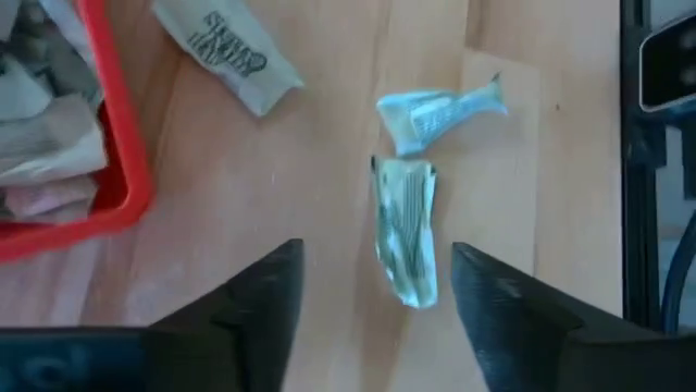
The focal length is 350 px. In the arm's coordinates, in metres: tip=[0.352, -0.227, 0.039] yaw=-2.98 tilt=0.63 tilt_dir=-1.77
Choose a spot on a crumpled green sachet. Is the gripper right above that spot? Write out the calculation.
Crumpled green sachet: at (406, 231)
Going straight down, the gripper lands at: (352, 267)
Offset right in the image ≈ 0.022 m
Offset up in the image ≈ 0.015 m
Image right, in the arm's axes = (cos(yaw), sin(yaw)) = (cos(-2.98), sin(-2.98)) = (-0.987, -0.161)
Image up, in the arm's axes = (-sin(yaw), cos(yaw)) = (0.161, -0.987)
Move = offset right × image right + offset up × image up = 0.022 × (-0.987, -0.161) + 0.015 × (0.161, -0.987) = (-0.019, -0.018) m
Goal = tip + move = (0.352, -0.227) + (-0.019, -0.018) = (0.333, -0.245) m
Distance to move = √((-0.019)² + (-0.018)²) = 0.026 m
Lined up (within 0.02 m)? 0.026 ≥ 0.02, so no
